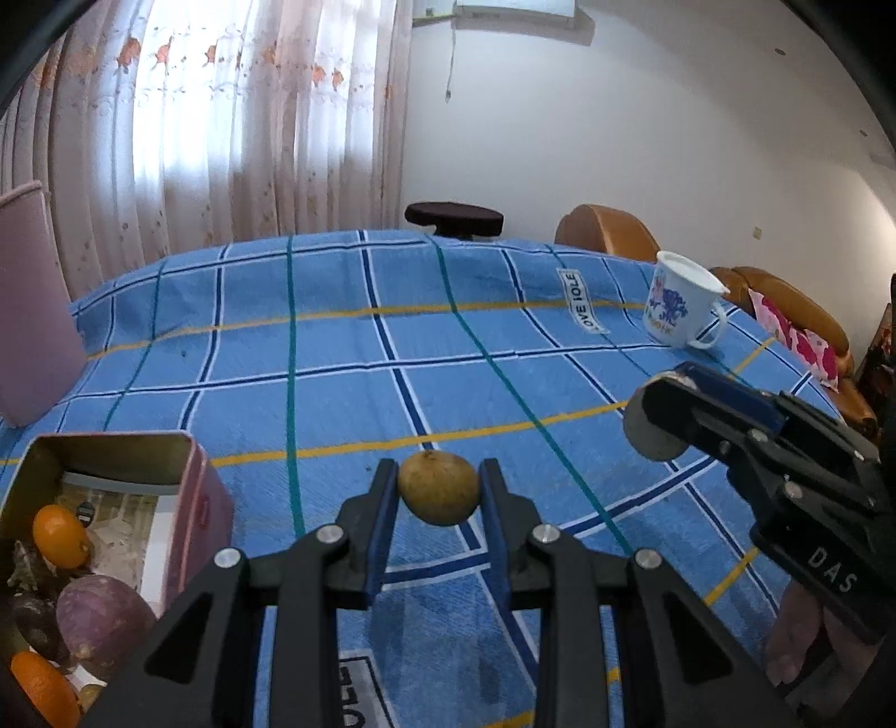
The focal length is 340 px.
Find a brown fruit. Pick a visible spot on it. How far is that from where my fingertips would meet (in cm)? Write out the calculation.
Where the fingertips would meet: at (437, 472), depth: about 13.1 cm
Brown fruit: at (440, 489), depth: about 10.4 cm
Ahead = object depth - fingertip depth = 10.4 - 13.1 = -2.7 cm
Right of the fingertips: about 0.1 cm
Down from the fingertips: about -0.2 cm
Straight-line distance = sqrt(ahead^2 + right^2 + down^2) = sqrt((-2.7)^2 + 0.1^2 + (-0.2)^2) = 2.7 cm
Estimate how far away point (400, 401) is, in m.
0.224
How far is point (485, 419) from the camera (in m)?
0.219
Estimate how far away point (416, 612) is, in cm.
11.9
